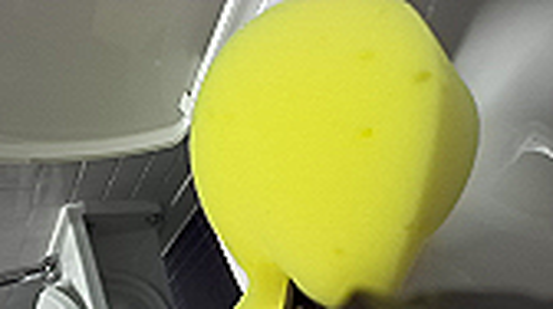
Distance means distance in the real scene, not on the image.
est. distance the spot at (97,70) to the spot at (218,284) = 35.2 in
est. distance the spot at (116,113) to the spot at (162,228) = 35.2 in
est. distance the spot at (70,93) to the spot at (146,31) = 3.5 in
